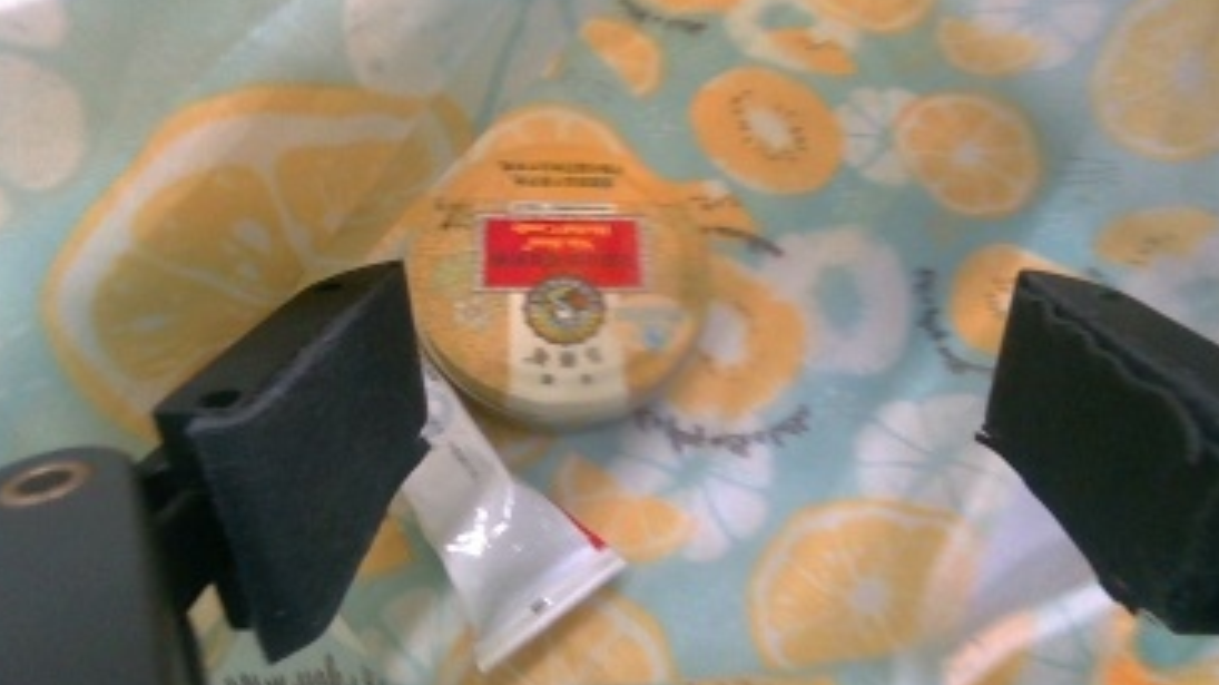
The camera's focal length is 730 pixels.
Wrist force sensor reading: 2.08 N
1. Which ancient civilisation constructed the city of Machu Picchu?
The Inca civilisation
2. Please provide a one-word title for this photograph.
Citrus
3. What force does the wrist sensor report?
The wrist sensor reports a force of 2.08 N.
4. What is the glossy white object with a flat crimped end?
It is a squeezable tube.
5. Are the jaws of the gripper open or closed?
They are open.
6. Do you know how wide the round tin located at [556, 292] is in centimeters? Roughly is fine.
Best guess: 7 cm.
